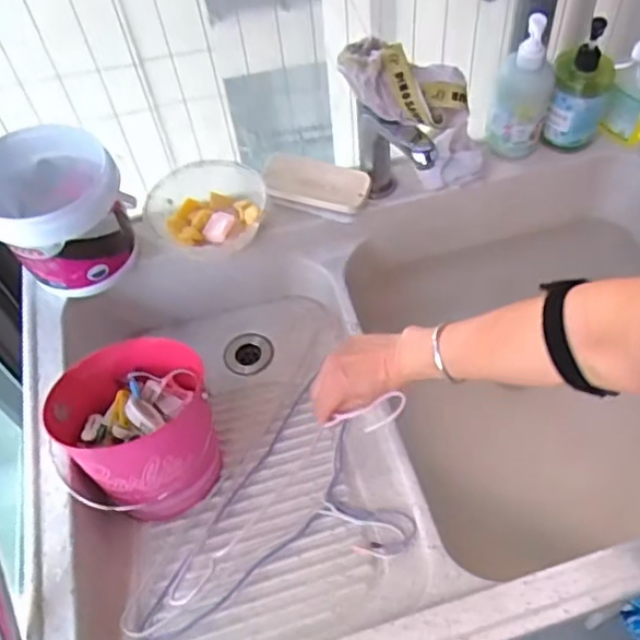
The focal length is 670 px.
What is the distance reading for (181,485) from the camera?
69.6 cm

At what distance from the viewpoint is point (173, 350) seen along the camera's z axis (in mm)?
731

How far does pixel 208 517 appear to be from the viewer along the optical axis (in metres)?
0.712

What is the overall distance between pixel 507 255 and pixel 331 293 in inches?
10.50

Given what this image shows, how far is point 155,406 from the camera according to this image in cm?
73.0

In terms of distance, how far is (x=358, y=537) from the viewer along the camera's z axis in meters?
0.661

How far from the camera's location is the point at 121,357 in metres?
0.727

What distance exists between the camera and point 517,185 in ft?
2.832

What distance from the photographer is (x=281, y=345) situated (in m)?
0.874

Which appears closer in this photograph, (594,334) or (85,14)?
(594,334)

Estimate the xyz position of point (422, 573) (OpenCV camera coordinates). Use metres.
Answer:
(0.096, 0.238, 0.620)

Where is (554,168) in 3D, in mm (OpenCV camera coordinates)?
(309, -199, 865)

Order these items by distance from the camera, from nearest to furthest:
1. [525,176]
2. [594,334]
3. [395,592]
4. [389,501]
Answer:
[594,334]
[395,592]
[389,501]
[525,176]

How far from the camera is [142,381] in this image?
73.3 centimetres

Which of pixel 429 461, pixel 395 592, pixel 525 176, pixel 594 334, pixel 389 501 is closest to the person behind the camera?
pixel 594 334

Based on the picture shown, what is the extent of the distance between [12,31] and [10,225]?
315 mm

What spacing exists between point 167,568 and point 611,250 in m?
0.723

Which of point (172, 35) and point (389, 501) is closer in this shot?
point (389, 501)

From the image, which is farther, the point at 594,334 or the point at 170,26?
the point at 170,26

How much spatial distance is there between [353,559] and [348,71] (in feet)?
1.630

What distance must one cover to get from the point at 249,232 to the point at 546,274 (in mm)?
455

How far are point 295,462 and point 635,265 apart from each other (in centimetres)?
58.6

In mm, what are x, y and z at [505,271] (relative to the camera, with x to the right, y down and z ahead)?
(272, -71, 965)
